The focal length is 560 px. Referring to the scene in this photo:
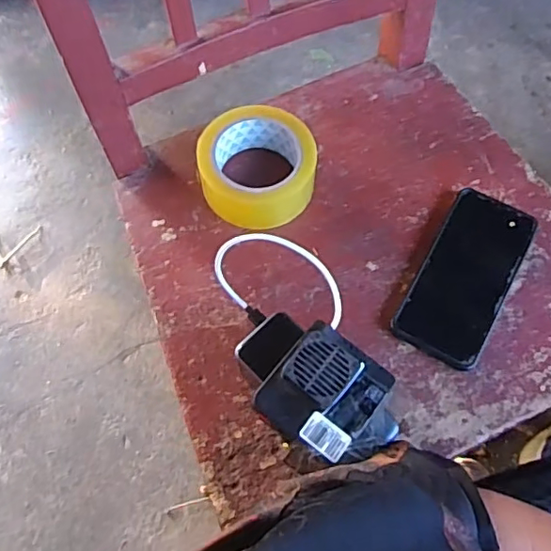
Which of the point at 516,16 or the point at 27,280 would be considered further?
the point at 516,16

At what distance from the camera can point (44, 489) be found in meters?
0.878

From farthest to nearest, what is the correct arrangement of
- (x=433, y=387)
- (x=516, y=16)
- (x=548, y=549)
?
(x=516, y=16) > (x=433, y=387) > (x=548, y=549)

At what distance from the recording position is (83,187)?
1086mm

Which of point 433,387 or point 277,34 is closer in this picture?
point 433,387

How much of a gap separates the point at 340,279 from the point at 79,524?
63.5 cm

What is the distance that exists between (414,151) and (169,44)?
0.839ft

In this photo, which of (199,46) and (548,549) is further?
(199,46)

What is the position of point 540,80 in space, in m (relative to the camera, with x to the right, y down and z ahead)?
(0.570, -0.420, 1.207)

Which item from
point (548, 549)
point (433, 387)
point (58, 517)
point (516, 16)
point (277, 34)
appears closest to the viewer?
point (548, 549)

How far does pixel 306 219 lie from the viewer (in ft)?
1.726

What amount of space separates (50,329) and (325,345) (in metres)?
0.735

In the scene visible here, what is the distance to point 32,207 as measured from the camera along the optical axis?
1.073 m

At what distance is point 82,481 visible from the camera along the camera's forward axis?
34.93 inches

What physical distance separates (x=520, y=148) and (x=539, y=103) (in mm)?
128

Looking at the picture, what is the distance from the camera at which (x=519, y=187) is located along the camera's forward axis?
54.7 centimetres

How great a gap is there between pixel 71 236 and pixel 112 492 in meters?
0.466

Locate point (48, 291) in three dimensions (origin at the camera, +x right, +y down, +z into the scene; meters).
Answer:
(-0.407, 0.028, 1.006)

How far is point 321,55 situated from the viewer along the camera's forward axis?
1215 millimetres

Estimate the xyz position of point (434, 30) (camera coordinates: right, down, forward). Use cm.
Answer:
(35.4, -54.3, 124.4)

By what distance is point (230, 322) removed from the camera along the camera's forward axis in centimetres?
49.5

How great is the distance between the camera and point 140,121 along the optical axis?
1.158 meters

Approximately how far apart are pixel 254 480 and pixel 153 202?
0.273 metres
